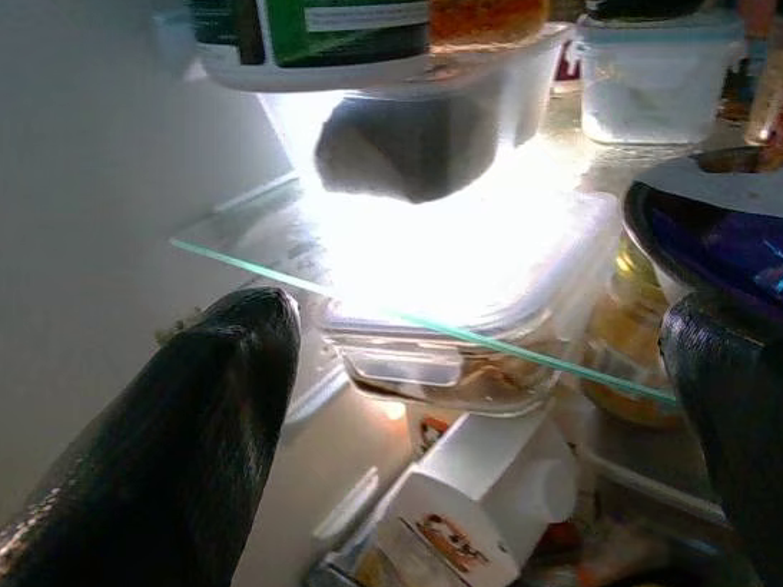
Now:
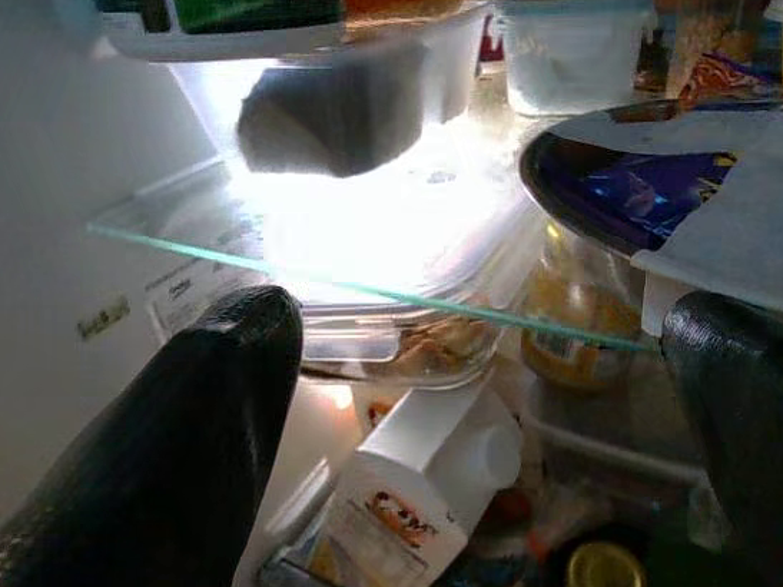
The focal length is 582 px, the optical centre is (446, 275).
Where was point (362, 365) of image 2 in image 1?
[422, 387]
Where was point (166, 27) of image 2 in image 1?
[261, 60]
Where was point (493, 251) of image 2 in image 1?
[560, 282]
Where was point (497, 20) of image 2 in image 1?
[576, 46]
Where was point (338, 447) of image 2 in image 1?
[388, 457]
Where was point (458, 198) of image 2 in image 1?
[527, 225]
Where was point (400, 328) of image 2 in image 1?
[463, 355]
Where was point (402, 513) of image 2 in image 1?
[454, 537]
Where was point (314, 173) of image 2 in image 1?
[388, 197]
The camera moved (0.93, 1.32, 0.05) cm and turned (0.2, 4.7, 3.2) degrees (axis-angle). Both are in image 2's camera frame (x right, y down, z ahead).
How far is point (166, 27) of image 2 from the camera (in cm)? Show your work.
In image 1: (261, 60)
Lens distortion: small
Corrected for the turn = (261, 60) rotated by (-0.2, -4.7, -3.2) degrees = (195, 68)
Disparity in y = 68 - 27 = 41 px
Pixels from centre = 68 - 275 = -207 px
Depth = (focal length × move down - pixels from centre × move ahead) / disparity = (582 × 1.32 - (-207) × 0.05) / 41 = (768.24 - (-10.35)) / 41 = 778.59 / 41 = 19.0 cm
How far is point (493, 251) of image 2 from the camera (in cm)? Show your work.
In image 1: (560, 282)
Lens distortion: small
Corrected for the turn = (560, 282) rotated by (-0.2, -4.7, -3.2) degrees = (511, 279)
Disparity in y = 279 - 251 = 28 px
Pixels from centre = 279 - 275 = 4 px
Depth = (focal length × move down - pixels from centre × move ahead) / disparity = (582 × 1.32 - 4 × 0.05) / 28 = (768.24 - 0.2) / 28 = 768.04 / 28 = 27.4 cm
